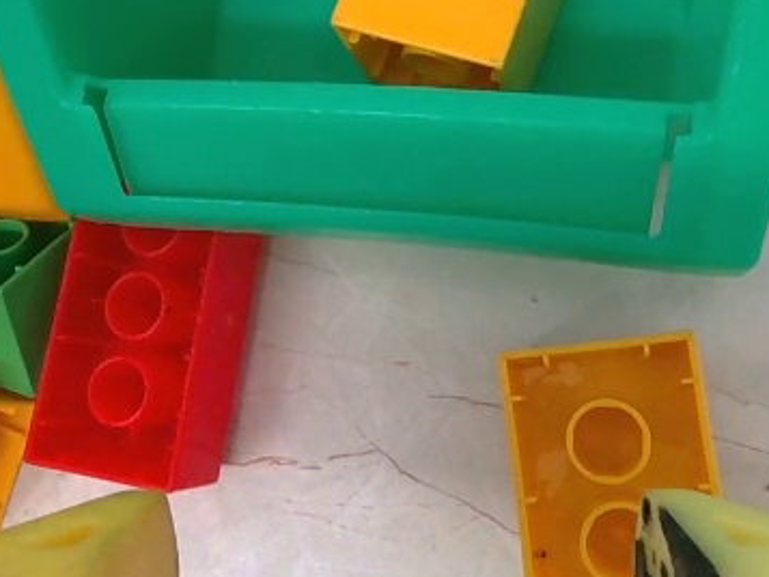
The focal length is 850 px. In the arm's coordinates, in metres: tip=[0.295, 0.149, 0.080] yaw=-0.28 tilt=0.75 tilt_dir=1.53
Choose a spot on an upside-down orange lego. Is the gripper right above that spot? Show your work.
Upside-down orange lego: pixel (599, 451)
Where the gripper would land: (484, 496)
Offset right in the picture ~ 0.022 m
Offset up in the picture ~ 0.008 m
Picture right, in the arm's axes = (cos(yaw), sin(yaw)) = (cos(-0.28), sin(-0.28)) = (0.961, -0.276)
Picture up, in the arm's axes = (-sin(yaw), cos(yaw)) = (0.276, 0.961)
Move = offset right * picture right + offset up * picture up = 0.022 * (0.961, -0.276) + 0.008 * (0.276, 0.961) = (0.023, 0.002) m
New position = tip + move = (0.295, 0.149) + (0.023, 0.002) = (0.318, 0.151) m
Distance to move = sqrt(0.023**2 + 0.002**2) = 0.023 m
Lined up (within 0.02 m)? 0.023 >= 0.02, so no
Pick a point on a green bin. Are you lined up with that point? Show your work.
Green bin: pixel (380, 160)
Where the gripper would land: (484, 496)
Offset right in the picture ~ -0.009 m
Offset up in the picture ~ 0.054 m
Picture right, in the arm's axes = (cos(yaw), sin(yaw)) = (cos(-0.28), sin(-0.28)) = (0.961, -0.276)
Picture up, in the arm's axes = (-sin(yaw), cos(yaw)) = (0.276, 0.961)
Move = offset right * picture right + offset up * picture up = -0.009 * (0.961, -0.276) + 0.054 * (0.276, 0.961) = (0.006, 0.054) m
New position = tip + move = (0.295, 0.149) + (0.006, 0.054) = (0.301, 0.203) m
Distance to move = sqrt(0.006**2 + 0.054**2) = 0.054 m
Lined up (within 0.02 m)? 0.054 >= 0.02, so no
